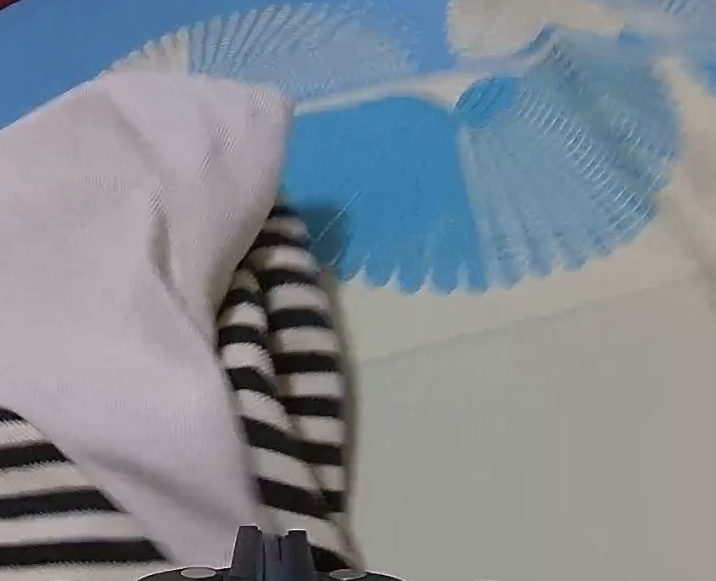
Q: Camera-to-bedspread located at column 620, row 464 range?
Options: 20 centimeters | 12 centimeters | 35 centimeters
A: 20 centimeters
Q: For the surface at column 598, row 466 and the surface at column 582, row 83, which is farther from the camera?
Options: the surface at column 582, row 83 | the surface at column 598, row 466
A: the surface at column 582, row 83
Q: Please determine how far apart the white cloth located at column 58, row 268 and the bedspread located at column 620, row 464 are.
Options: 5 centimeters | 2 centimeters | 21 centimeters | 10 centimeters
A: 21 centimeters
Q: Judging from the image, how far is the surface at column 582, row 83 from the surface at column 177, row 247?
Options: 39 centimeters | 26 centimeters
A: 26 centimeters
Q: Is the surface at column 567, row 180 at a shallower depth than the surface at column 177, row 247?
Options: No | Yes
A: No
